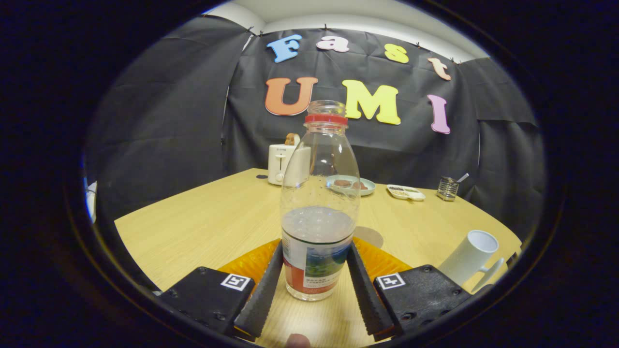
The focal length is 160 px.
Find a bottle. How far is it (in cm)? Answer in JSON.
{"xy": [319, 204], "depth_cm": 9.8}
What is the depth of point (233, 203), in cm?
37.5
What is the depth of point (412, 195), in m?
0.528
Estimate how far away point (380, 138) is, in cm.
77.6
